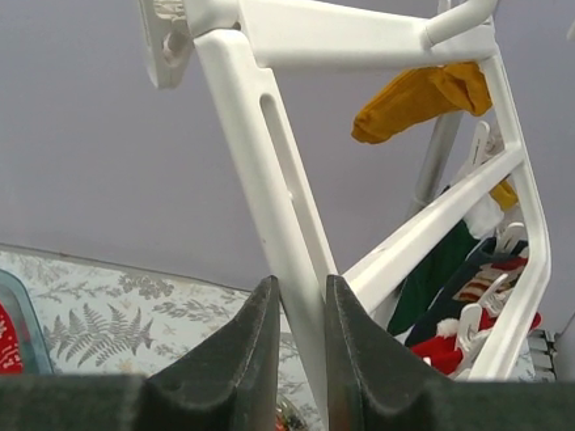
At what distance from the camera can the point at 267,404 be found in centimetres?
8.6

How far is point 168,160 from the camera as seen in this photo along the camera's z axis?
0.659m

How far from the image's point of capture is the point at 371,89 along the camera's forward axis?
1.839ft

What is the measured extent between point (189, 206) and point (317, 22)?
54.1 cm

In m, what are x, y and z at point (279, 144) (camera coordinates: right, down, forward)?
(-0.002, -0.021, 0.153)

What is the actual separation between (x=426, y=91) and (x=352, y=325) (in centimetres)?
25.9

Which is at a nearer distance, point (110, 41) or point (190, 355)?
point (190, 355)

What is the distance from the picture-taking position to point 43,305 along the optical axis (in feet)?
2.315

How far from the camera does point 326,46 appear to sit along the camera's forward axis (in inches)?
7.21

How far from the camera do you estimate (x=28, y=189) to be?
73.1 cm

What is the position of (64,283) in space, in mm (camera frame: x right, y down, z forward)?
(-315, 97, 738)

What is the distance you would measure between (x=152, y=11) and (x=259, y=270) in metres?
0.615

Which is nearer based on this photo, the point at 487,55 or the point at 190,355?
the point at 190,355

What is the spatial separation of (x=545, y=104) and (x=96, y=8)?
0.488m

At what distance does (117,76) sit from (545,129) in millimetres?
485

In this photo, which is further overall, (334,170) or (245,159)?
(334,170)

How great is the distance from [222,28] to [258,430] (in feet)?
0.361

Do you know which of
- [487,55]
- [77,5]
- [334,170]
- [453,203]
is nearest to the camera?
[453,203]

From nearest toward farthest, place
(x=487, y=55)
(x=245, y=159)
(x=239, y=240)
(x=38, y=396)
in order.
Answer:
(x=38, y=396) → (x=245, y=159) → (x=487, y=55) → (x=239, y=240)

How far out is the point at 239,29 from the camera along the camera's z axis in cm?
15.0

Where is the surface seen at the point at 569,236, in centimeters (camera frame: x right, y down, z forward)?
(35.8, 2.7, 63.7)

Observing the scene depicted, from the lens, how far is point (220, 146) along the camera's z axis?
632 mm

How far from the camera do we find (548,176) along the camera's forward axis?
590 mm
